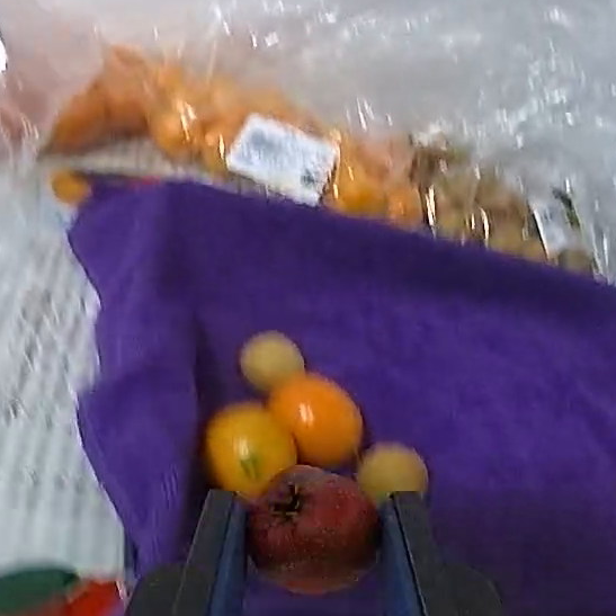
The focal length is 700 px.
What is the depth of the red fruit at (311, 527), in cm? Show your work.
Real size ≈ 2.2 cm
Opposite edges: (301, 592), (321, 469)
Size in the image = √((321 − 301)² + (592 − 469)²) = 125 px
Distance = focal length × real size / size in the image = 700 × 2.2 / 125 = 12.3 cm
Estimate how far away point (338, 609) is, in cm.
18.1
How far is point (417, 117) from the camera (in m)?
0.426
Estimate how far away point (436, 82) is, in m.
0.423
